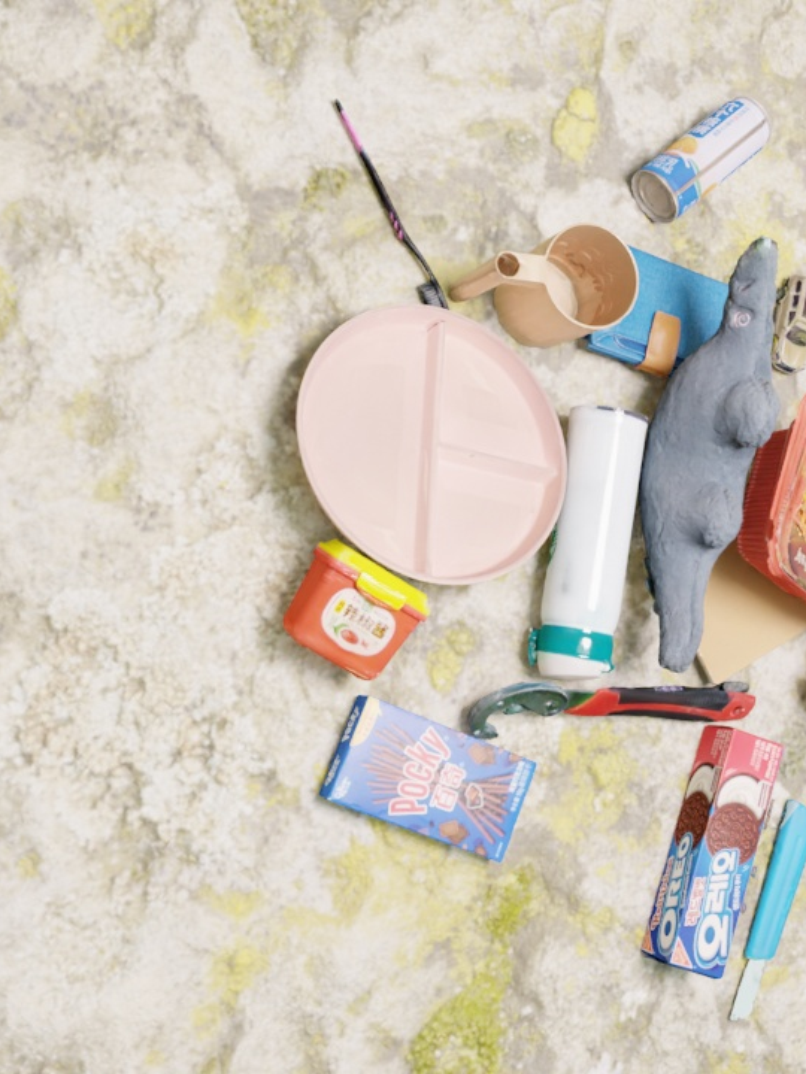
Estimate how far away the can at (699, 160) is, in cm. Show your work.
Opposite edges: (639, 208), (763, 109)
Real size across the line of sight: about 14.1 cm
Apparent size = sqrt((763 - 639)^2 + (208 - 109)^2) = 159 px
Focal length: about 1370 px
Depth = focal length * real size / apparent size = 1370 * 14.1 / 159 = 121.5 cm
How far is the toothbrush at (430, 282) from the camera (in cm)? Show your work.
Opposite edges: (334, 100), (438, 307)
Real size across the line of sight: about 18.4 cm
Apparent size = sqrt((438 - 334)^2 + (307 - 100)^2) = 232 px
Depth = focal length * real size / apparent size = 1370 * 18.4 / 232 = 108.7 cm
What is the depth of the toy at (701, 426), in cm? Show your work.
Opposite edges: (775, 250), (654, 606)
Real size across the line of sight: about 31.3 cm
Apparent size = sqrt((775 - 654)^2 + (606 - 250)^2) = 376 px
Depth = focal length * real size / apparent size = 1370 * 31.3 / 376 = 114.0 cm
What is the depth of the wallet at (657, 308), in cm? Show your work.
Opposite edges: (628, 249), (728, 287)
Real size across the line of sight: about 9.3 cm
Apparent size = sqrt((728 - 628)^2 + (287 - 249)^2) = 107 px
Depth = focal length * real size / apparent size = 1370 * 9.3 / 107 = 119.1 cm
